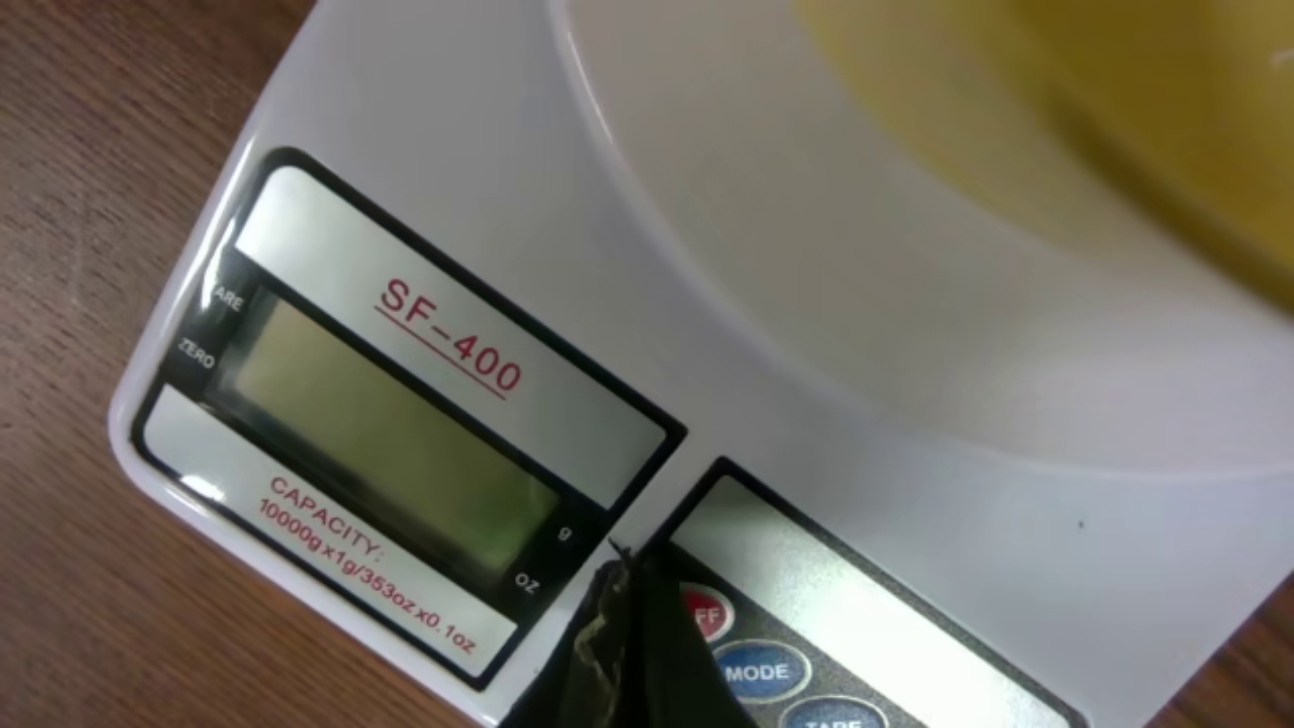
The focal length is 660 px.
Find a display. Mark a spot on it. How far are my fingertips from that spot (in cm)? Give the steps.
Where the fingertips would meet: pixel (642, 597), depth ≈ 9.5 cm
Display: pixel (433, 484), depth ≈ 9.8 cm
Forward = object depth - fingertip depth = 9.8 - 9.5 = 0.3 cm
Right of the fingertips ≈ -3.1 cm
Down from the fingertips ≈ -1.6 cm
Distance = √(forward² + right² + down²) = √(0.3² + (-3.1)² + (-1.6)²) = 3.5 cm
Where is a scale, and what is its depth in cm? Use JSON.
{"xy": [528, 346], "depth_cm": 9.1}
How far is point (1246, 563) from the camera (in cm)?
9.0
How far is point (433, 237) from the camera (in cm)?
9.0
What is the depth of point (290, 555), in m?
0.103
